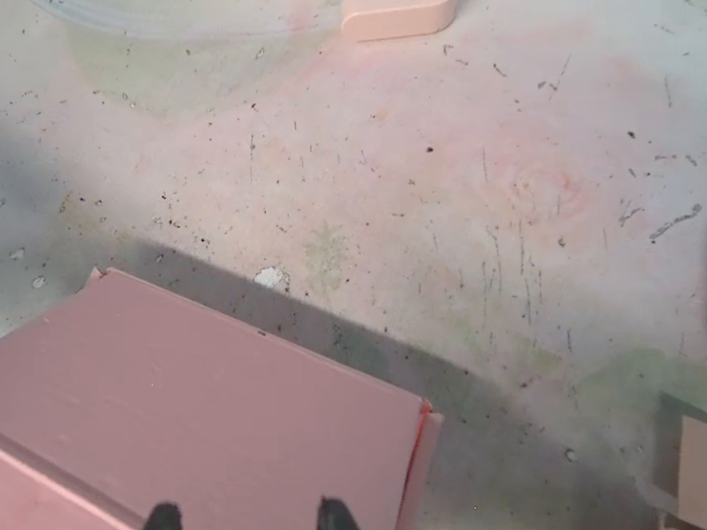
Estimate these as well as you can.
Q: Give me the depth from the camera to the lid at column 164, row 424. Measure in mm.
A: roughly 168 mm
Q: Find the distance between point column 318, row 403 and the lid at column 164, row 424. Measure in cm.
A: roughly 5.7 cm
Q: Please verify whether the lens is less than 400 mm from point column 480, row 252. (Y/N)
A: Y
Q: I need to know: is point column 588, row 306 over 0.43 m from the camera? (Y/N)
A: N
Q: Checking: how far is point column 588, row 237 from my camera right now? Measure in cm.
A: roughly 28.4 cm
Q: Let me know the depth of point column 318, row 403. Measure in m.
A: roughly 0.202 m
